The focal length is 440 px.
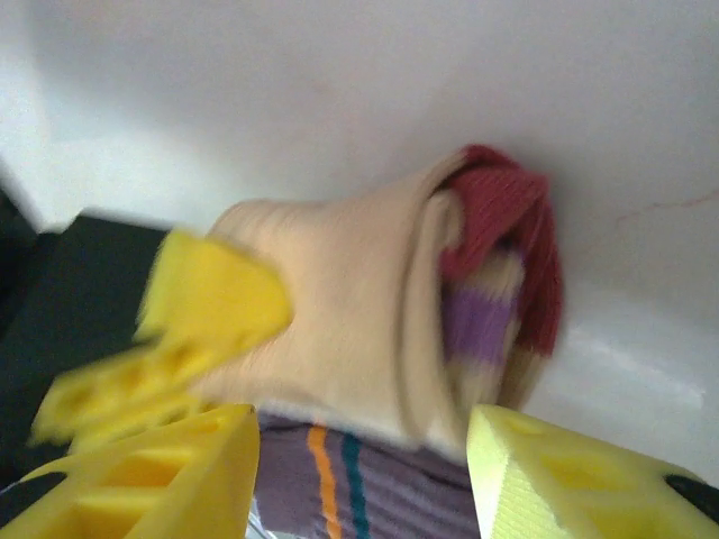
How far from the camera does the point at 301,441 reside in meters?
0.21

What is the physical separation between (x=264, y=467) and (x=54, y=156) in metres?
0.27

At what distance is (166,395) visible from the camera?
0.11m

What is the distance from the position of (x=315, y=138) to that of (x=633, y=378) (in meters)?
0.12

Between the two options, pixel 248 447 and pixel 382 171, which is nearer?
pixel 248 447

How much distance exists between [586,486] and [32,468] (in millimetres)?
129

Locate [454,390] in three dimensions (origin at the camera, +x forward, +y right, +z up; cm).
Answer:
(9.9, 2.2, -2.7)

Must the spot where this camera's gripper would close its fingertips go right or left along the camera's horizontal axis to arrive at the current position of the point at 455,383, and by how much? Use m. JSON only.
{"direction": "right", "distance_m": 0.021}

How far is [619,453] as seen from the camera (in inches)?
2.74

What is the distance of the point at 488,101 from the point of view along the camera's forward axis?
113 millimetres

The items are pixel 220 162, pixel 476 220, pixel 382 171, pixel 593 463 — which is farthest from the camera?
pixel 220 162

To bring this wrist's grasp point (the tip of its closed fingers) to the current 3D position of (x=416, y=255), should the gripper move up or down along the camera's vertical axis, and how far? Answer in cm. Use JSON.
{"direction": "up", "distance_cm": 3.7}

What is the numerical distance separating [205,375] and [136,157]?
0.580 ft

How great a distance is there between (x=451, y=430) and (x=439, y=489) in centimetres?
7.8

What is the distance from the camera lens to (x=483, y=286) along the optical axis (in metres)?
0.10

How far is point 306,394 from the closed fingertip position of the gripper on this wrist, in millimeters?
20

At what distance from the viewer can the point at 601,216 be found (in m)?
0.10

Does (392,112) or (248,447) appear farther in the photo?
(392,112)

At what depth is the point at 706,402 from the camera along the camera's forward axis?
10.4cm

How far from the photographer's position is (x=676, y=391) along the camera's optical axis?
107 mm

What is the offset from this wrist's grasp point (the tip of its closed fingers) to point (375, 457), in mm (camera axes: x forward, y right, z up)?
(85, 6, -43)

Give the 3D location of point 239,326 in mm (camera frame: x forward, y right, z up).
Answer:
(108, -29, -14)

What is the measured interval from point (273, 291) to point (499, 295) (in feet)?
0.18

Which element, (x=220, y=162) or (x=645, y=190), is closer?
(x=645, y=190)

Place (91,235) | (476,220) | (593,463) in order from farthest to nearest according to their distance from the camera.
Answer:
(91,235), (476,220), (593,463)

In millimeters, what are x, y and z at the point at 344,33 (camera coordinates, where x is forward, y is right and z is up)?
(133, -4, 72)

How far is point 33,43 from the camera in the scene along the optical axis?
0.28m
